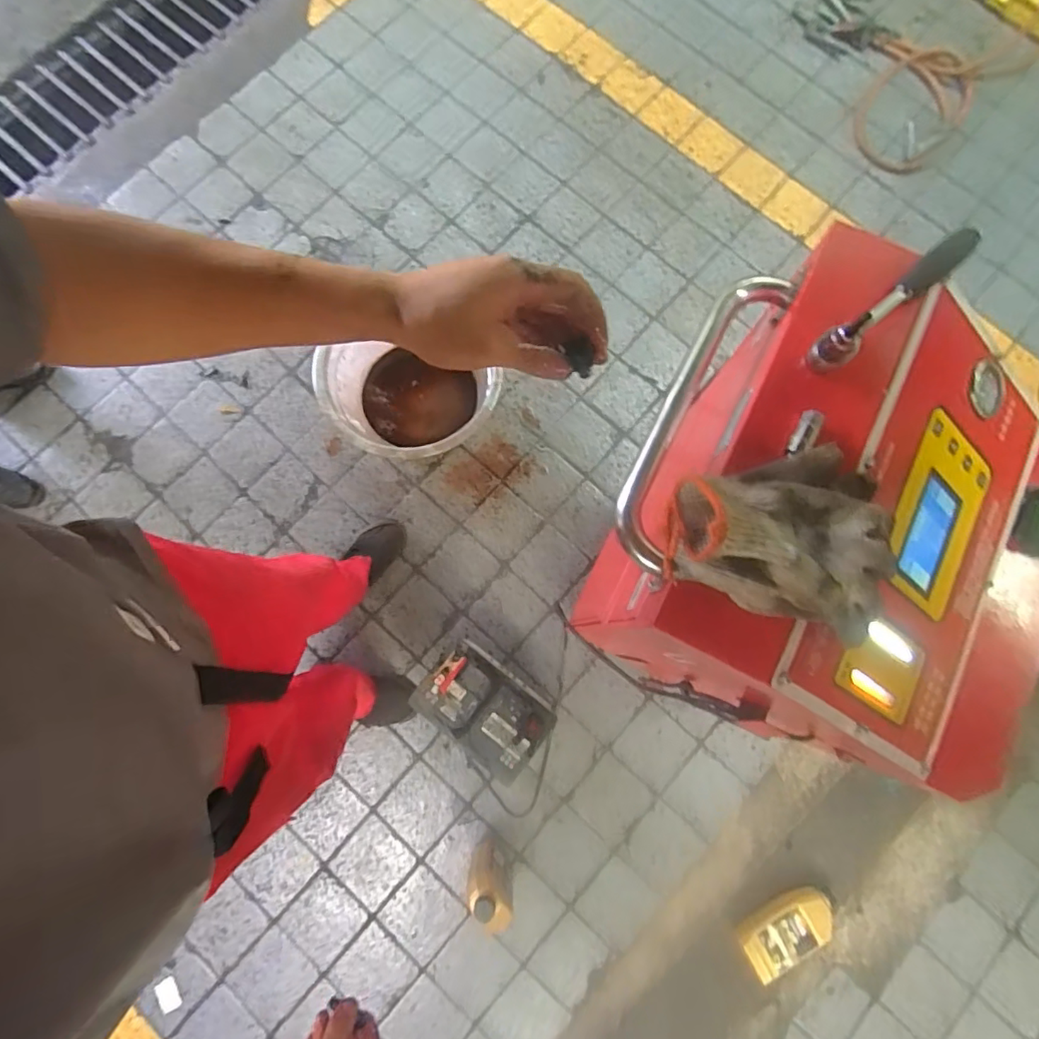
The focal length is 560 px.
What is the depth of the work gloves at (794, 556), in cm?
41.4
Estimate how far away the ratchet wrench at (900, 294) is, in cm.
47.1
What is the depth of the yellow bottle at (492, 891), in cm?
114.6
